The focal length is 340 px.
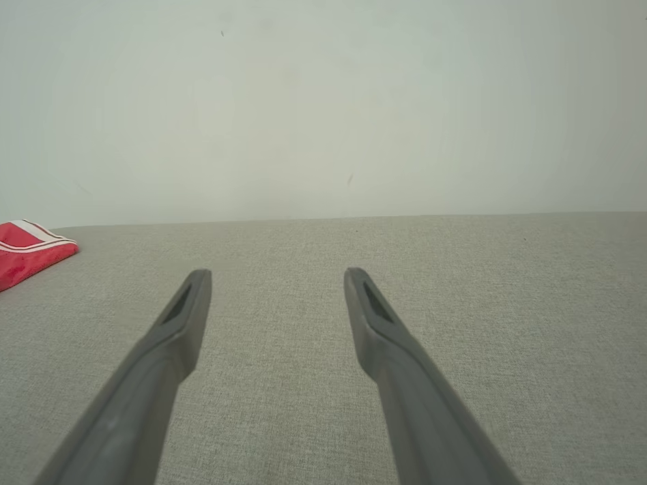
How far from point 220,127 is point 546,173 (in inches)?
20.52

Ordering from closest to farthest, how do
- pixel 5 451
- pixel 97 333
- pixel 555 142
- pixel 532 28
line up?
pixel 5 451
pixel 97 333
pixel 532 28
pixel 555 142

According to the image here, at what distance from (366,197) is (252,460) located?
0.471 meters

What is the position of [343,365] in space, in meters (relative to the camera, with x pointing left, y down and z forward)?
(-0.013, 0.085, 0.232)

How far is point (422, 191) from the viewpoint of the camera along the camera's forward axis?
1.896ft

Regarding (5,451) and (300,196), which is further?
(300,196)

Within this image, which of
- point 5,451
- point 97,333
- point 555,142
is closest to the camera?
point 5,451

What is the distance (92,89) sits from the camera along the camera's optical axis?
54.6 cm

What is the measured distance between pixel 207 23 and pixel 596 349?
58.9cm

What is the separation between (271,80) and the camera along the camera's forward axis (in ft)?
1.685

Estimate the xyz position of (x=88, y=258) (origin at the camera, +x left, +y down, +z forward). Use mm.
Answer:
(298, 20, 394)

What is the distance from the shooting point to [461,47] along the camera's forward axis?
0.470 metres

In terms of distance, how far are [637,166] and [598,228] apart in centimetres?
23.5

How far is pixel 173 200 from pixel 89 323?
394 millimetres

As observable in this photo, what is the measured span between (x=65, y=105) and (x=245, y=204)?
15.04 inches

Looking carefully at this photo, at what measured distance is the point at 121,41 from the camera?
1.654ft

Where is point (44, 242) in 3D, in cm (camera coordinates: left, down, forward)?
(36.7, 0.0, 40.0)

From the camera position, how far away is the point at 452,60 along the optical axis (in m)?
0.479

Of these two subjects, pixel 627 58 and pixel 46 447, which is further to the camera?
pixel 627 58

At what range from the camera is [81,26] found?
49.7 centimetres

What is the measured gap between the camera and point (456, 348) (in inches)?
9.46

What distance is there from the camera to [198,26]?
485mm
